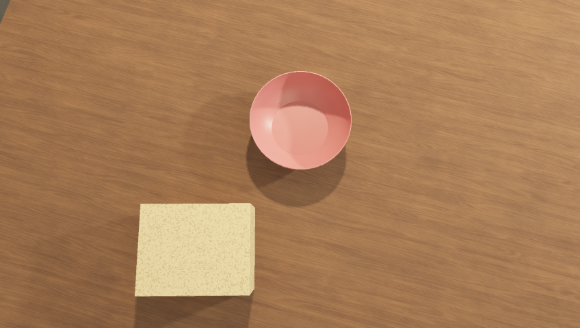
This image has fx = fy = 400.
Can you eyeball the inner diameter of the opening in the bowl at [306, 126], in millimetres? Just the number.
173
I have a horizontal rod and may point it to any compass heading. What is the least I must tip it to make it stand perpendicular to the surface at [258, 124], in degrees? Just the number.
36
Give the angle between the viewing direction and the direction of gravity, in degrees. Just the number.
11
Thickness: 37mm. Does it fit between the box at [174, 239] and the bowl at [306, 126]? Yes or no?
yes
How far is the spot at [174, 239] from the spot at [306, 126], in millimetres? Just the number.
305
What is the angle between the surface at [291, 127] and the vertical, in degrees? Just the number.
90
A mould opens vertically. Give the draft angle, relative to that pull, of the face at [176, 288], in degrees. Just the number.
90
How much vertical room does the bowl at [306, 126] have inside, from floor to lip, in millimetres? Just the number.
55
